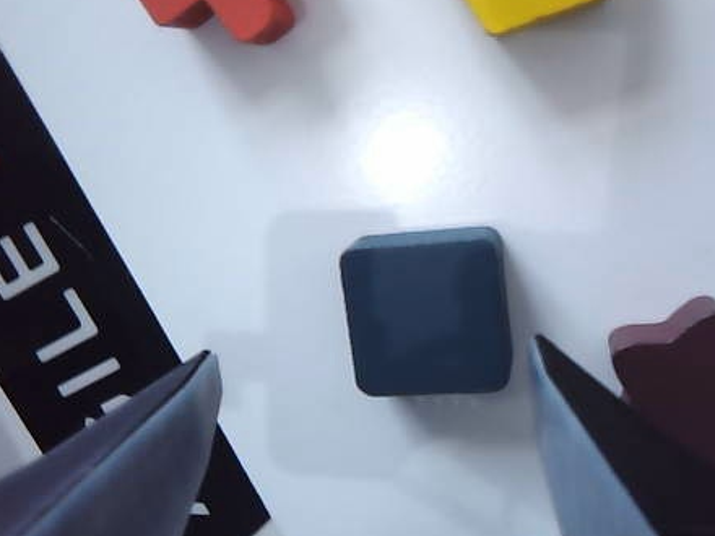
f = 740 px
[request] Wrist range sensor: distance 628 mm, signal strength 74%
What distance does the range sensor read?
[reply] 628 mm
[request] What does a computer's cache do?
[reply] It keeps frequently used data close at hand so that it can be fetched faster.
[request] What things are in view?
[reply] There is a dark blue block with rounded corners, parts of red, yellow and dark maroon pieces, a black strip with white letters, and two gripper fingers.
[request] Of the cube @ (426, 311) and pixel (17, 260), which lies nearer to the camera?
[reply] cube @ (426, 311)
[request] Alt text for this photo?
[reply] A gripper's two fingers reach toward a dark blue block on a glossy white surface, with colourful pieces around the edges.
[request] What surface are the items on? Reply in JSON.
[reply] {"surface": "smooth, shiny white surface"}
